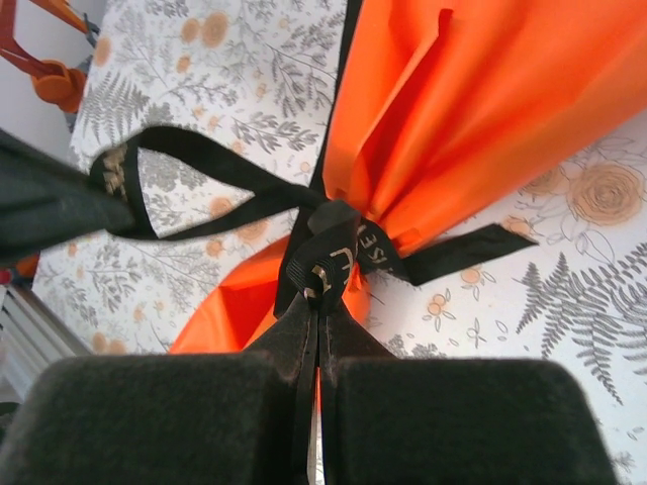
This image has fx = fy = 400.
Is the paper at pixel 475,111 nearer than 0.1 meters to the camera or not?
no
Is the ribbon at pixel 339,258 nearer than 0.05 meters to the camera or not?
no
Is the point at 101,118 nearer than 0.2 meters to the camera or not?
no
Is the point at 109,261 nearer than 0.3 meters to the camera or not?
no
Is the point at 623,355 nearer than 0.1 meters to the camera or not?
no
